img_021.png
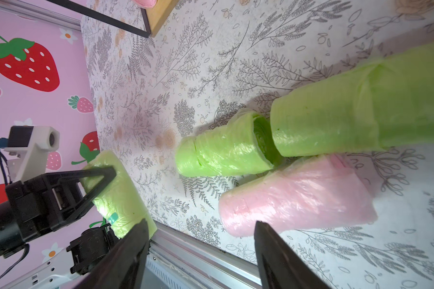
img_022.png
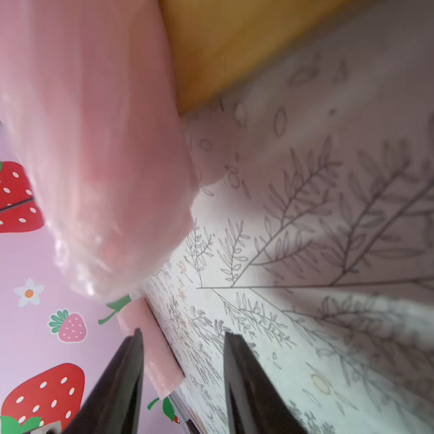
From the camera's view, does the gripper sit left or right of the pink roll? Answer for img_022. Right.
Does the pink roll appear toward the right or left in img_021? Right.
